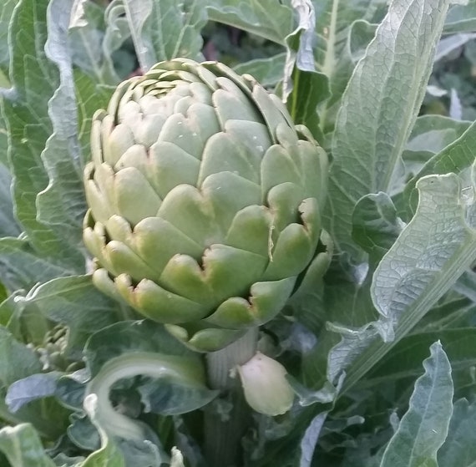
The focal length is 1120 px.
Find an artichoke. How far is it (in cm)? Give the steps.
Location: (201, 200)
Edge pixels: (184, 59), (219, 347)
Span in pixels = √((219 - 184)² + (347 - 59)²) = 290 px
True span ≈ 11.0 cm
Depth = focal length · true span / span in pixels = 1120 · 11.0 / 290 = 42.5 cm
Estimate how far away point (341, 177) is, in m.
0.505
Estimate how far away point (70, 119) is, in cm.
46.5
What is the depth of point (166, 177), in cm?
41.6
